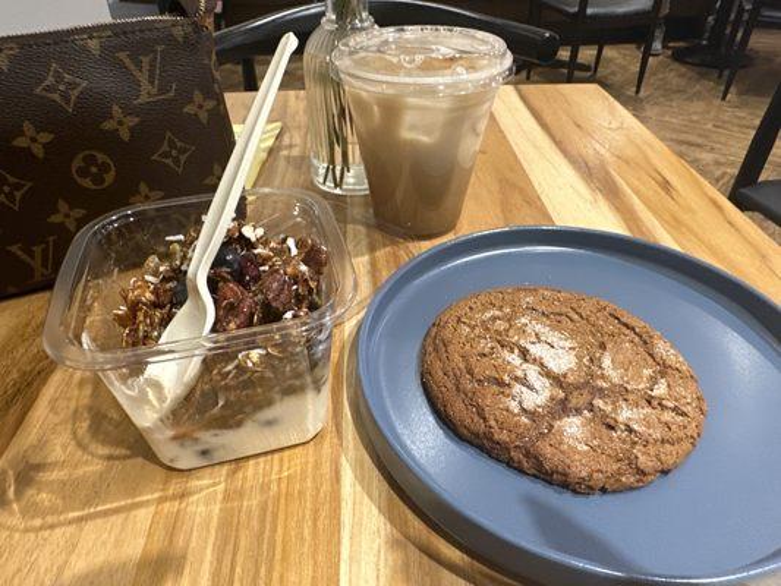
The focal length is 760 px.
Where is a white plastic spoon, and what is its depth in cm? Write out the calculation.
Position in the image: (211, 240)
Opposite edges: (158, 416), (287, 32)
Span in the image = √((287 - 158)² + (416 - 32)²) = 405 px
Physical span ≈ 14.9 cm
Depth = focal length × physical span / span in the image = 760 × 14.9 / 405 = 28.0 cm
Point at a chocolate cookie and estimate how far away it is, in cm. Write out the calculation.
Position in the image: (563, 387)
Opposite edges: (425, 340), (698, 434)
Span in the image = √((698 - 425)² + (434 - 340)²) = 289 px
Physical span ≈ 11.7 cm
Depth = focal length × physical span / span in the image = 760 × 11.7 / 289 = 30.8 cm
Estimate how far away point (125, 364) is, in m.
0.255
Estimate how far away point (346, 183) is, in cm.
46.3
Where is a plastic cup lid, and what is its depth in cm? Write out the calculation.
Position in the image: (424, 57)
Opposite edges: (331, 56), (512, 57)
Span in the image = √((512 - 331)² + (57 - 56)²) = 181 px
Physical span ≈ 8.9 cm
Depth = focal length × physical span / span in the image = 760 × 8.9 / 181 = 37.4 cm
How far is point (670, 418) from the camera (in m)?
0.297
